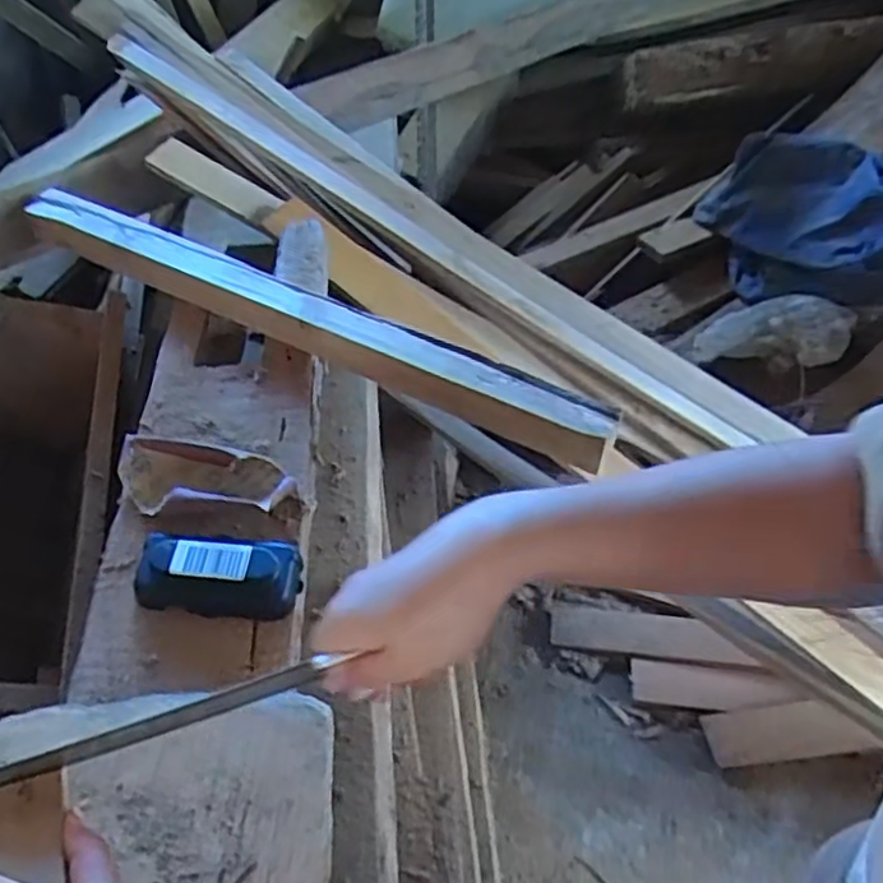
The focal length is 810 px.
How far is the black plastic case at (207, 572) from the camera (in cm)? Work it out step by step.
Edge pixels: (135, 571), (303, 583)
Actual span ≈ 11.1 cm
Span in the image = √((303 − 135)² + (583 − 571)²) = 168 px
Depth = focal length × actual span ÷ span in the image = 810 × 11.1 ÷ 168 = 53.5 cm
